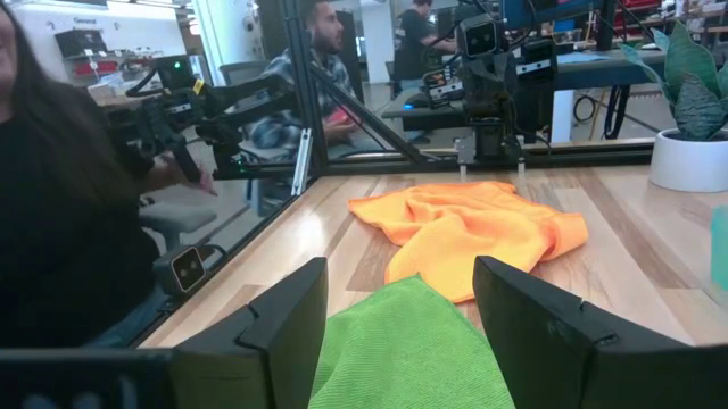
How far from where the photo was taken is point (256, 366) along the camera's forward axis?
5.4 centimetres

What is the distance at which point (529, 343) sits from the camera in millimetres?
77

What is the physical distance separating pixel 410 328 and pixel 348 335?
2.28 inches

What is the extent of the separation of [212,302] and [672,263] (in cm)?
50.8

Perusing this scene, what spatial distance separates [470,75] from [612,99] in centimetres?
109.6

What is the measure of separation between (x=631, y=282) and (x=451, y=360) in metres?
0.21

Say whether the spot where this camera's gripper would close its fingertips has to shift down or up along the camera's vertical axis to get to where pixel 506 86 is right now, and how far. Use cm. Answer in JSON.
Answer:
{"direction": "up", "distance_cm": 19.5}

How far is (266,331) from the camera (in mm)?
62

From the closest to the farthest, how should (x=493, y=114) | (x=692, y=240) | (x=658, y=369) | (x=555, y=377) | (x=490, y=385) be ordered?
1. (x=658, y=369)
2. (x=555, y=377)
3. (x=490, y=385)
4. (x=692, y=240)
5. (x=493, y=114)

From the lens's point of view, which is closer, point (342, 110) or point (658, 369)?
point (658, 369)

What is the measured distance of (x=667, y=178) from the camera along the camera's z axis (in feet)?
1.80

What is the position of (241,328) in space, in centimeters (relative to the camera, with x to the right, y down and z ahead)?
(-2.1, 2.1, 6.3)

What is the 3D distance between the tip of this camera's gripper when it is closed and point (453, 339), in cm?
24.9

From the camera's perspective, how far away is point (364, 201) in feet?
2.09

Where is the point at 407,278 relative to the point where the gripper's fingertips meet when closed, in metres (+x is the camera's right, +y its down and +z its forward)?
(0.038, 0.063, 0.306)

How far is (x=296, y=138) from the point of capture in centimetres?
80.3

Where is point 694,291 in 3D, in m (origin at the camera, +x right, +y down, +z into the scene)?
(0.311, 0.080, 0.345)

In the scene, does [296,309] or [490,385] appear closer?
[296,309]

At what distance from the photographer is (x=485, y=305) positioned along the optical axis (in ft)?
0.32

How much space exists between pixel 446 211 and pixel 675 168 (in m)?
0.35

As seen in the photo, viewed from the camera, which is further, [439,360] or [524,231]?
[524,231]

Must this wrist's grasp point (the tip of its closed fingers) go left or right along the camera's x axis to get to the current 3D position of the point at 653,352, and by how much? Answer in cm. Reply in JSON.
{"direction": "right", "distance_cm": 2.9}

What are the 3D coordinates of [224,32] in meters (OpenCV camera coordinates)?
(-1.177, -1.466, 3.082)

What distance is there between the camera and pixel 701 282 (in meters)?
0.36

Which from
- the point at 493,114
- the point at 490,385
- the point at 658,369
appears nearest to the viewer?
the point at 658,369

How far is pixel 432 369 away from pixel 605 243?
285 millimetres

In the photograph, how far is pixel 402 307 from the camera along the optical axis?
372mm
